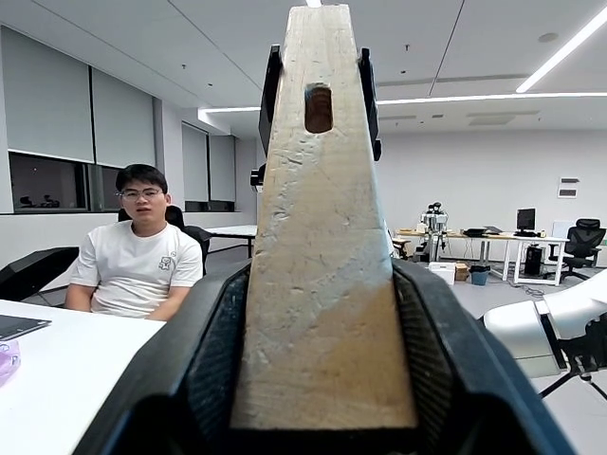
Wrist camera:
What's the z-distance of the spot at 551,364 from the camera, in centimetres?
29.6 cm
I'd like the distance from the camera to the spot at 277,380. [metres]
0.065 m
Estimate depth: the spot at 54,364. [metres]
0.622 m
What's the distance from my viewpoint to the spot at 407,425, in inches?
2.4 in
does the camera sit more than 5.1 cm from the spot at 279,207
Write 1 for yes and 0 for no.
1
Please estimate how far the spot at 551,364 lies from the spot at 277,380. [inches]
13.9 in
